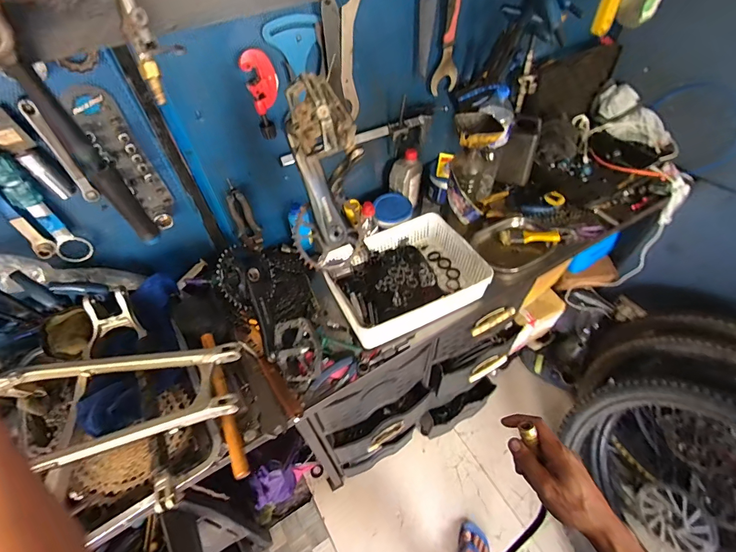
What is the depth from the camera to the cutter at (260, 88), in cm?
66.4
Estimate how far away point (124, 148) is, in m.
0.606
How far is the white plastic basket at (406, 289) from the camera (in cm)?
84.6
